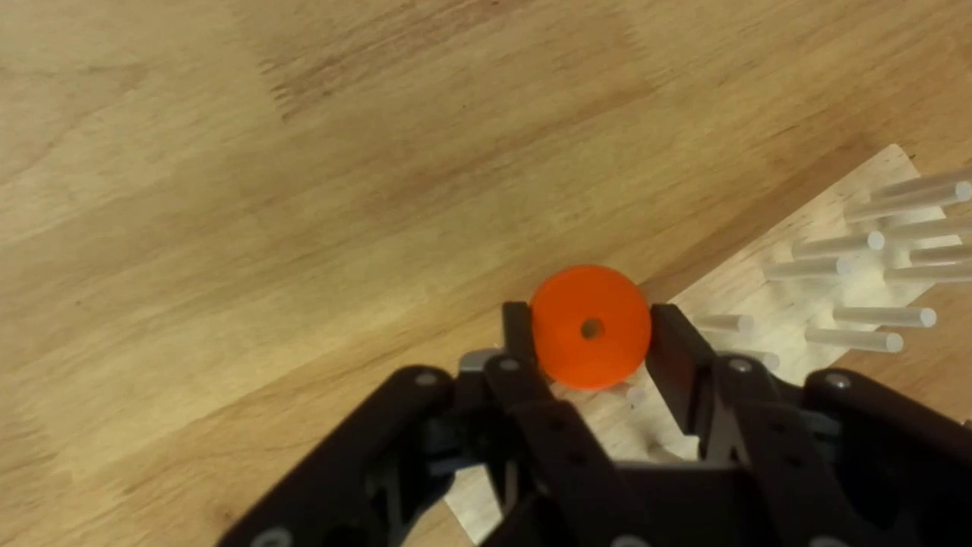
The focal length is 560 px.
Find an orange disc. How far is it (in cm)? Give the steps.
Location: (591, 358)
Endpoints: (578, 390), (599, 266)
Apparent size = sqrt((599 - 578)^2 + (390 - 266)^2) = 126 px
Real size ≈ 3.7 cm
Depth = focal length * real size / apparent size = 560 * 3.7 / 126 = 16.4 cm
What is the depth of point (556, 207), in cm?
20.5
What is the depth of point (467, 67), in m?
0.204
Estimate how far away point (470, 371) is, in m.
0.138
